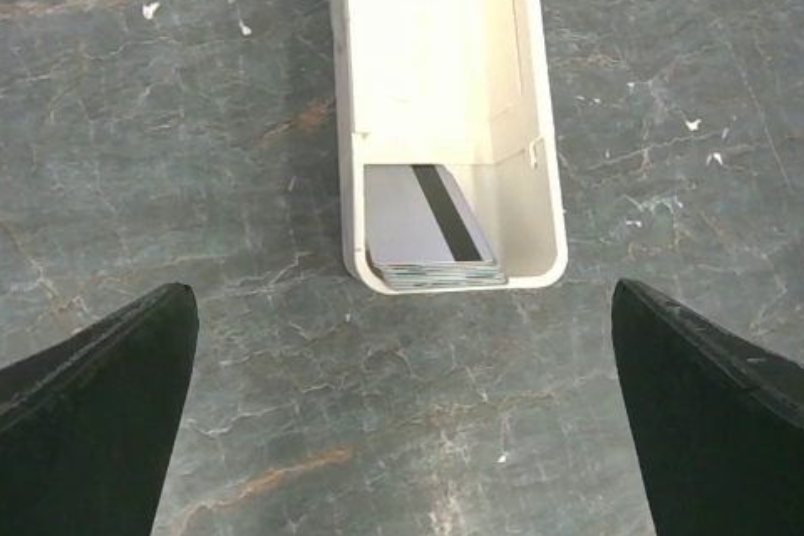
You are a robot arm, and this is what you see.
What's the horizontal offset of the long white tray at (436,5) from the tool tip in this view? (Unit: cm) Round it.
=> Right: 2 cm.
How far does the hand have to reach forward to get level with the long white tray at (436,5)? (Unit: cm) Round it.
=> 26 cm.
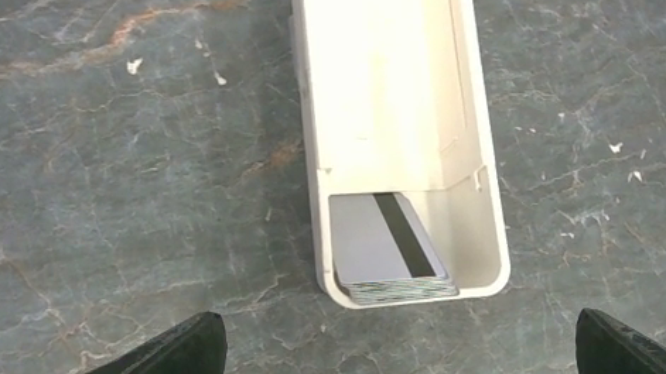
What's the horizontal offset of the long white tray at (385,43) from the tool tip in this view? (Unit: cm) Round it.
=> Left: 1 cm.
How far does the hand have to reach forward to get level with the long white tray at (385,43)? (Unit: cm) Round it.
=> 27 cm.
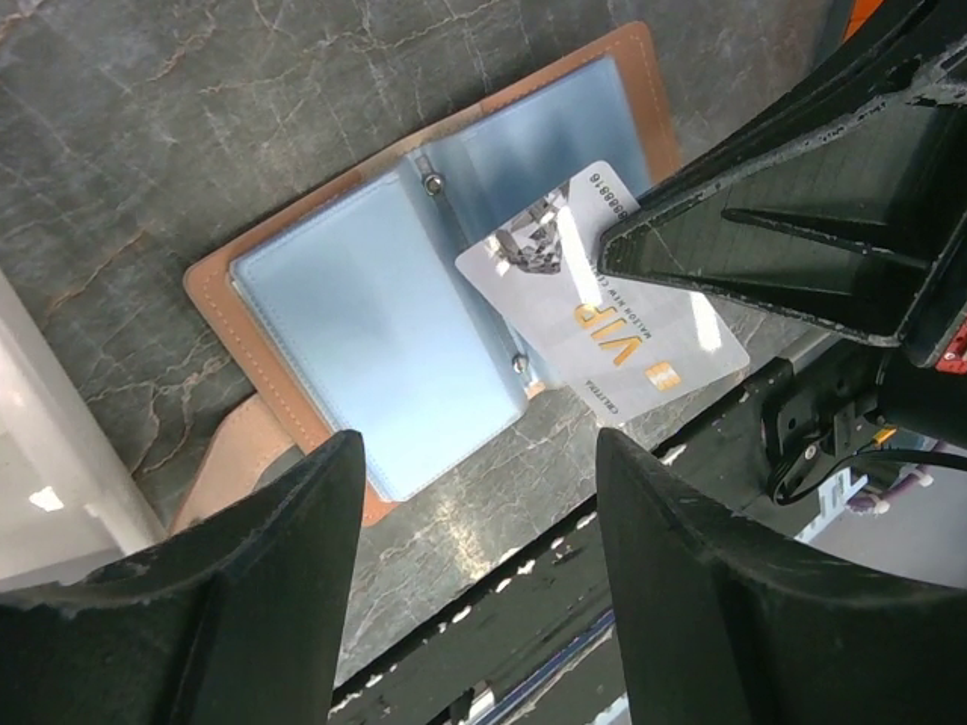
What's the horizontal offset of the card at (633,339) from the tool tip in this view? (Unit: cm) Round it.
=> Right: 5 cm.
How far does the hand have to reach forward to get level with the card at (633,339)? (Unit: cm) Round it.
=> 5 cm.
